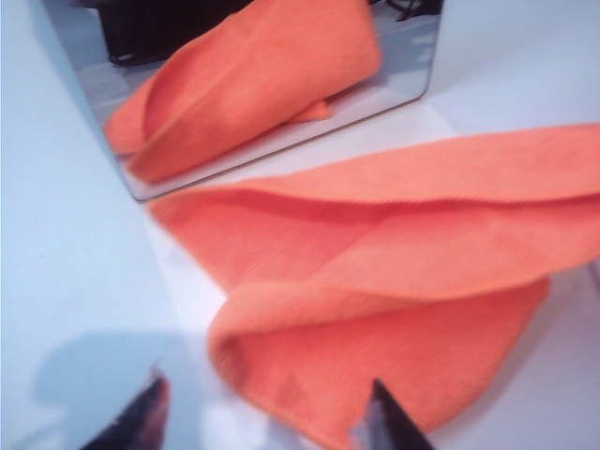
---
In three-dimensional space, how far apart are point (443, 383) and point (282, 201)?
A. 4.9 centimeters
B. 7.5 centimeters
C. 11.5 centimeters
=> C
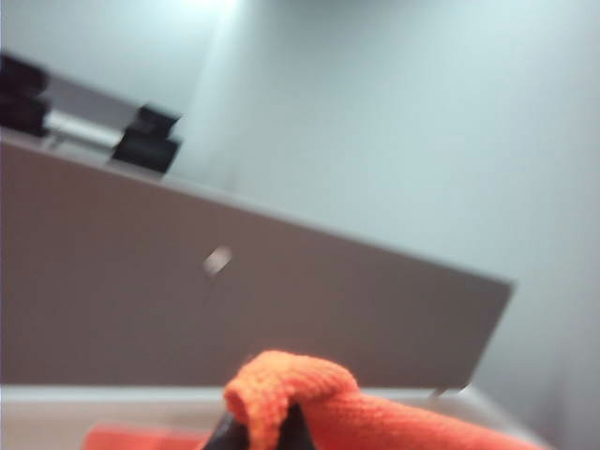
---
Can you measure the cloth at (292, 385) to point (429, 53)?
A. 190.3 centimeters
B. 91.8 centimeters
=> A
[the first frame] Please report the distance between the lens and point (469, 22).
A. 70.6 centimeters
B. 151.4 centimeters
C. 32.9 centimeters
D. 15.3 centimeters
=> C
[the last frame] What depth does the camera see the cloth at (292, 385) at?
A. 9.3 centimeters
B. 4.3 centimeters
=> A
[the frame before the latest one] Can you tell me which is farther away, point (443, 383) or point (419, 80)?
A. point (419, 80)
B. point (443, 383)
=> A
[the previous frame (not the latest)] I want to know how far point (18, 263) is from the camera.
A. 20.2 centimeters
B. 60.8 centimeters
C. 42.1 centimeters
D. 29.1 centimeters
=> A
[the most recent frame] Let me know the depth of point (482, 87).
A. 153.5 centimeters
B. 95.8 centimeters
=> A
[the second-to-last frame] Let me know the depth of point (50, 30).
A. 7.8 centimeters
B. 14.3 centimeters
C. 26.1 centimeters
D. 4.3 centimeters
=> C
